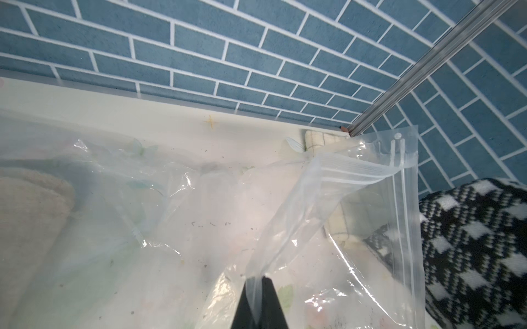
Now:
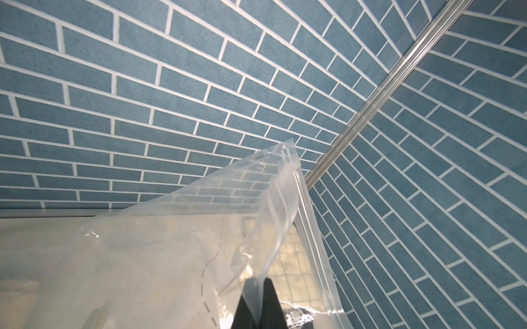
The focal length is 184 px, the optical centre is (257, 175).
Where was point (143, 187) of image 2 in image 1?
[176, 59]
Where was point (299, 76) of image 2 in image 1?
out of view
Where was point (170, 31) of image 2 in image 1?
out of view
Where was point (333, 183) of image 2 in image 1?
[461, 81]
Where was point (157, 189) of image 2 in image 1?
[195, 66]
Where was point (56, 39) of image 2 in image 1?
out of view
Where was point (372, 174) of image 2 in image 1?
out of view
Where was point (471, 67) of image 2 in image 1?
out of view
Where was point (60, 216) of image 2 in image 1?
[76, 87]
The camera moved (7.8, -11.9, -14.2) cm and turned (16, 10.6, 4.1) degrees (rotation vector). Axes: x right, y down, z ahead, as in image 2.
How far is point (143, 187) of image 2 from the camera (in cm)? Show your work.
Same point in image 1: (176, 59)
Lens distortion: small, but non-square pixels can throw off triangulation
Depth by eye: about 48.5 cm
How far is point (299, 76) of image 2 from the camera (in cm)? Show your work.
Same point in image 1: out of view, so can't triangulate
Depth by eye: about 42.6 cm
